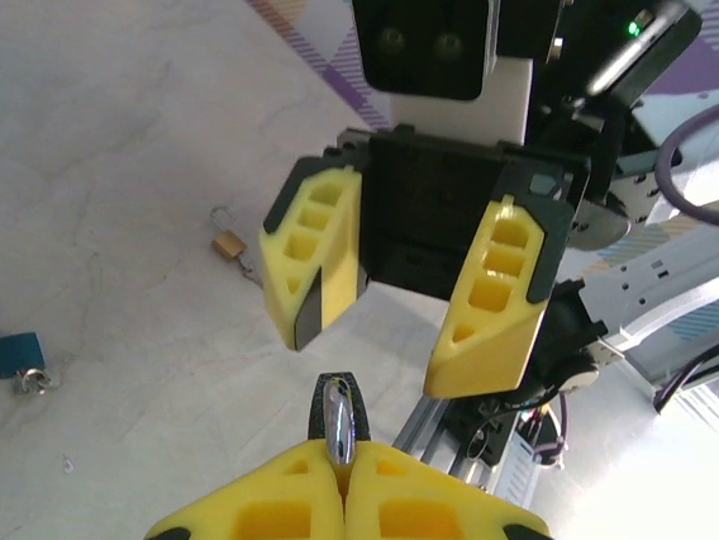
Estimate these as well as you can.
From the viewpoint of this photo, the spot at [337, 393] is 9.1 centimetres away.
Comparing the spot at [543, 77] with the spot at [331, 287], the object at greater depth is the spot at [543, 77].
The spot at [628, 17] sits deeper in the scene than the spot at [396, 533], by 12.7 centimetres.
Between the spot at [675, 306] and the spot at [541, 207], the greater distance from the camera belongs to the spot at [675, 306].
